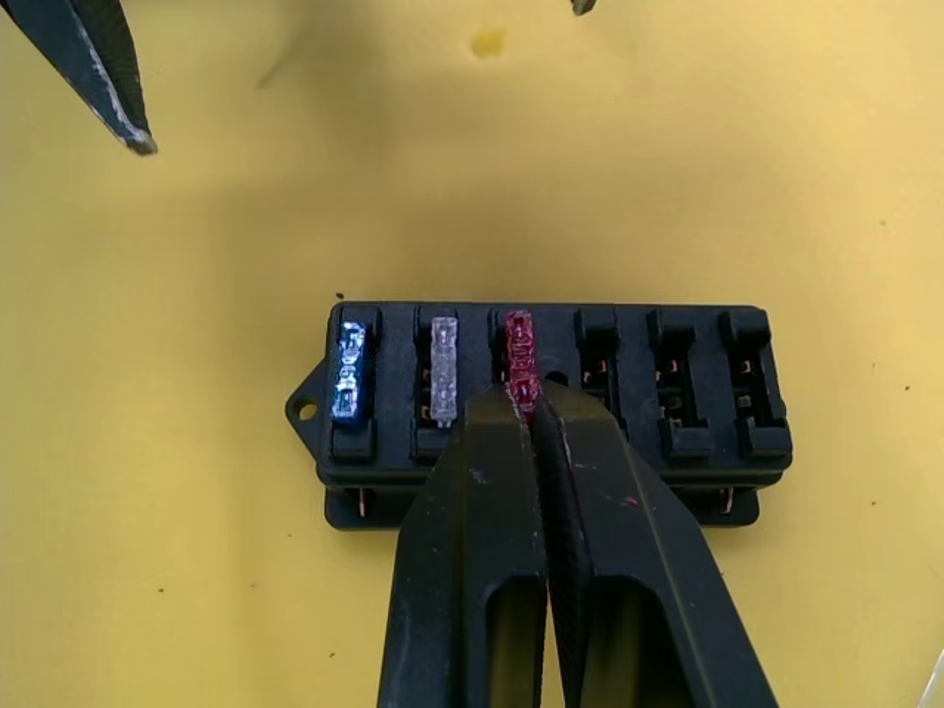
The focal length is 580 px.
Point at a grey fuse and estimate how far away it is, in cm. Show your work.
Location: (444, 369)
Edge pixels: (443, 317), (443, 427)
Span in the image = 427 - 317 = 110 px
Physical span ≈ 2.2 cm
Depth = focal length * physical span / span in the image = 580 * 2.2 / 110 = 11.6 cm
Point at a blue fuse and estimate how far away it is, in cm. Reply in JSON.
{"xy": [350, 372], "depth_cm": 11.3}
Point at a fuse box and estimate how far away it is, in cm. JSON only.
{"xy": [558, 342], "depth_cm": 12.2}
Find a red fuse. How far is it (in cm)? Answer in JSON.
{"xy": [516, 348], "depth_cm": 10.8}
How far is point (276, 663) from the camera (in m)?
0.12
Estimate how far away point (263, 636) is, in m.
0.12
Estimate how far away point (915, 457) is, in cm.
13.4
